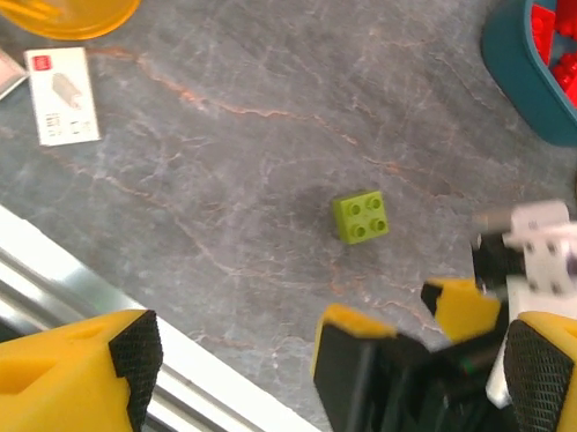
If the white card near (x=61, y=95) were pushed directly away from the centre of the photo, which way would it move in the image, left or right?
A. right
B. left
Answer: B. left
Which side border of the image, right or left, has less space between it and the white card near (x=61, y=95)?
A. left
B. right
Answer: A. left
